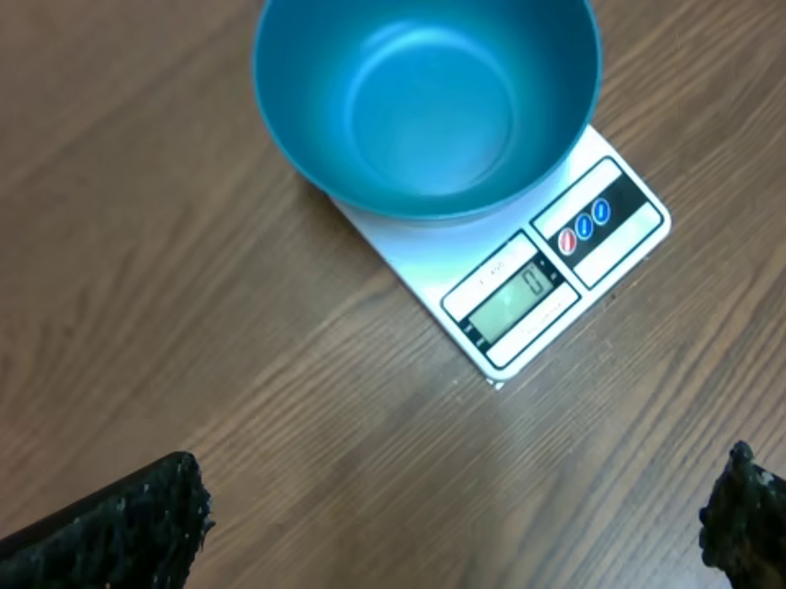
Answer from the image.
The forward distance from the fingertips along the approach axis to the white scale seen at (506, 270) is 22.1cm.
The forward distance from the fingertips along the approach axis to the blue bowl seen at (426, 95) is 26.5cm.
The lateral offset of the white scale seen at (506, 270) from the gripper fingertips is 2.4cm to the right.
